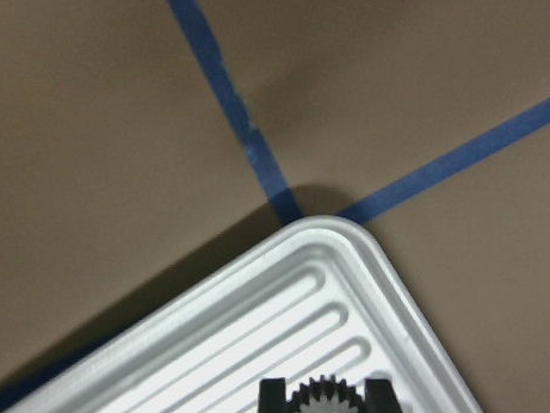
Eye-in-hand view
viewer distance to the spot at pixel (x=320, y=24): 8 inches
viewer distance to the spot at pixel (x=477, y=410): 10 inches
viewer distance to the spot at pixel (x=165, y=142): 9 inches
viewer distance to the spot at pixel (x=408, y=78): 9 inches
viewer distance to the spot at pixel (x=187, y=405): 10 inches
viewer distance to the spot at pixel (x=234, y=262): 9 inches
